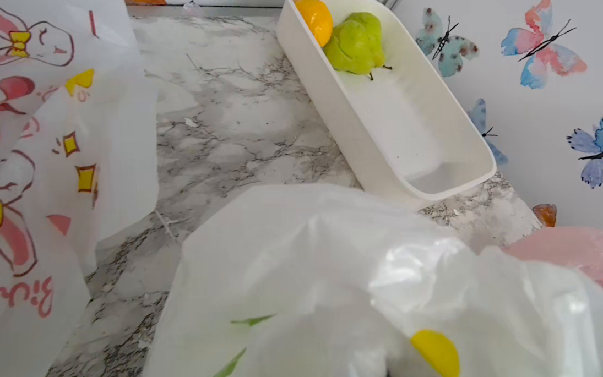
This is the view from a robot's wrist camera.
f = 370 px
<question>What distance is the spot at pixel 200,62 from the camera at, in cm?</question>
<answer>45.3 centimetres</answer>
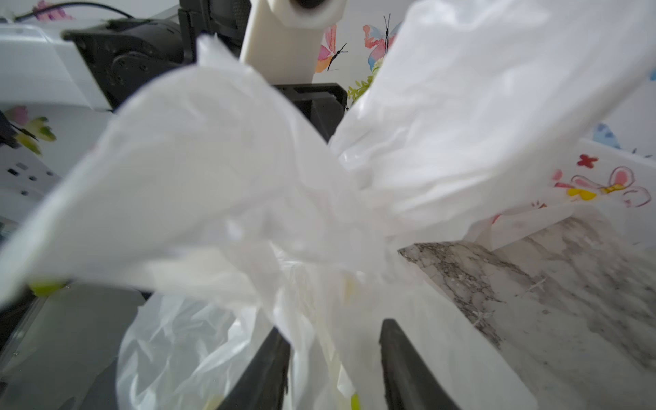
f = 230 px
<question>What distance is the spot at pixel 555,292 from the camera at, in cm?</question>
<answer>29.7 centimetres</answer>
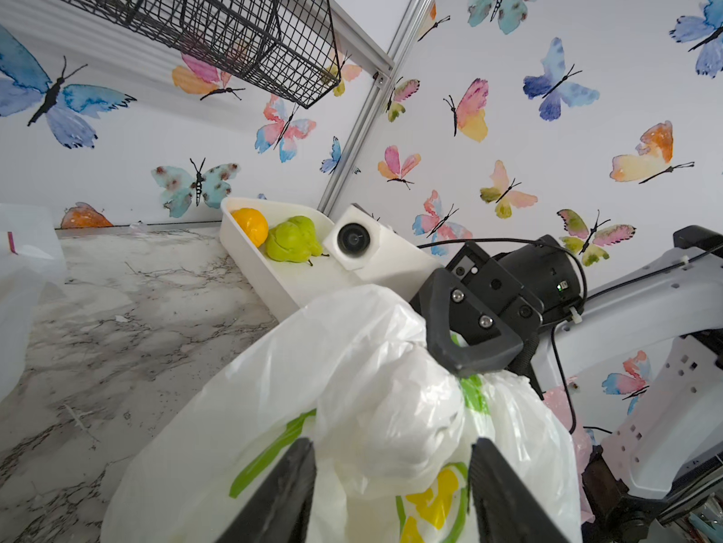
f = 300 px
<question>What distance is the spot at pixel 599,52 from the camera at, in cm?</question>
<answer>54.6 centimetres</answer>
